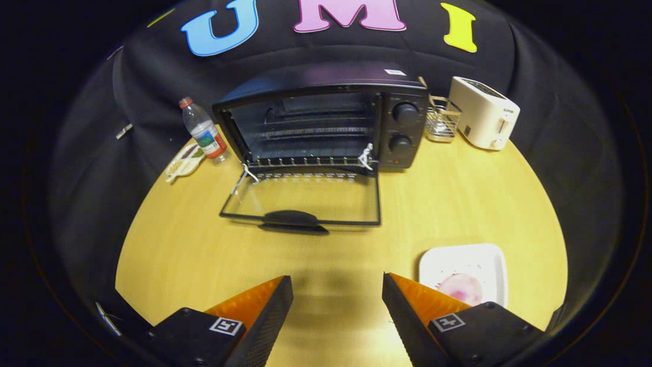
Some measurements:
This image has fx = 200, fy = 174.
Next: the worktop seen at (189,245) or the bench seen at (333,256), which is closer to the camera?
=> Should be the bench.
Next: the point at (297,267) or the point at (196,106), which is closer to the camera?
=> Should be the point at (297,267).
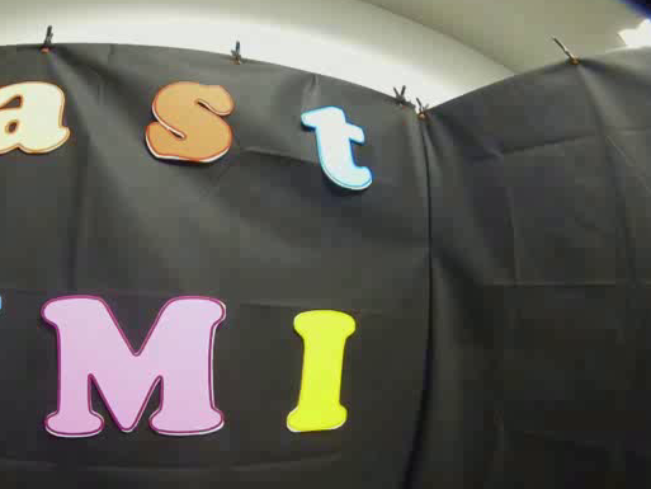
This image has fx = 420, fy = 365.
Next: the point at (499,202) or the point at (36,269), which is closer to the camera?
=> Should be the point at (36,269).
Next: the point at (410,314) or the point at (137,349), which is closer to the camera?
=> Should be the point at (137,349).
